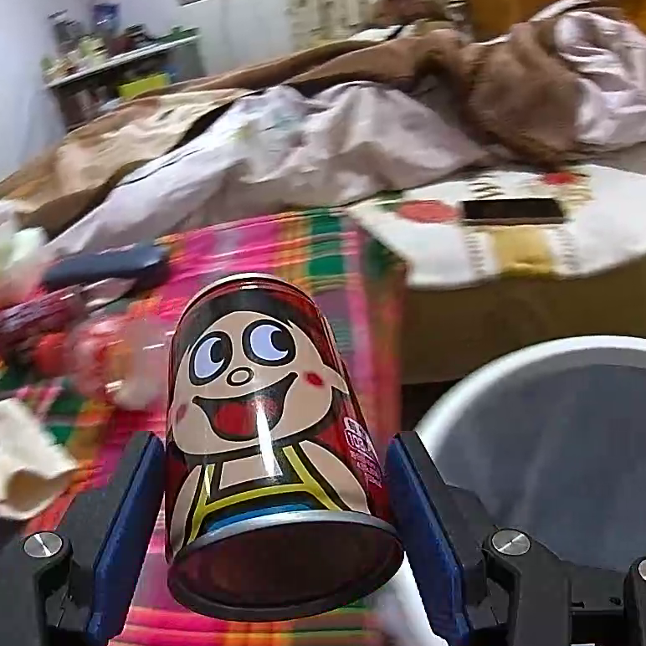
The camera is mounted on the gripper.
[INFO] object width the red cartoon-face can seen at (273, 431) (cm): 4.4
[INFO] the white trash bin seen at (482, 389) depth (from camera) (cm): 27.0
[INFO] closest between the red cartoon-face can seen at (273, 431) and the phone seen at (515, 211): red cartoon-face can
